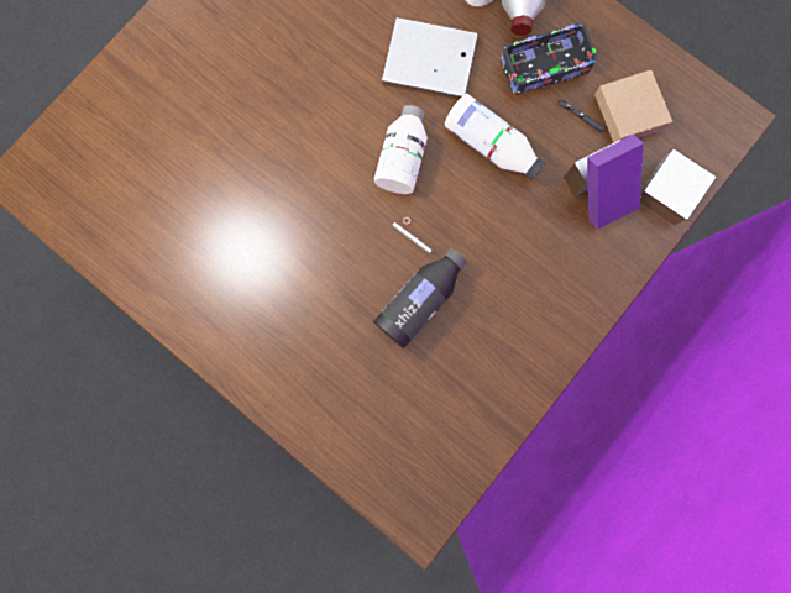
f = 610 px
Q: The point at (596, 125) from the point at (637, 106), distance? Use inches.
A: 2
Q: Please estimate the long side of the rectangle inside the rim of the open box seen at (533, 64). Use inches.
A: 4
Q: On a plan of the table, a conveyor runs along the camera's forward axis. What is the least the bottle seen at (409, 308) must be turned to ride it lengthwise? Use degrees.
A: 44
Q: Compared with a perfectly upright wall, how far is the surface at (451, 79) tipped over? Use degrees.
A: 90
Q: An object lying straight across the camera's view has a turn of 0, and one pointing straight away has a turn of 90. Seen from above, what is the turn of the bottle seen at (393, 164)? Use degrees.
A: 75
